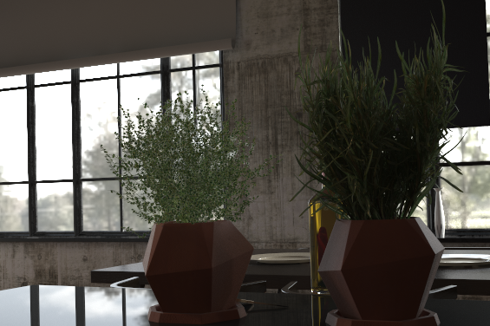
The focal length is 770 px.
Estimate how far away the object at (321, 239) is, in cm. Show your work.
Opposite edges: (318, 201), (320, 293)
Physical size ≈ 13.9 cm
Apparent size = √((320 - 318)² + (293 - 201)²) = 92 px
Distance from the camera = focal length × physical size / apparent size = 770 × 13.9 / 92 = 116.3 cm
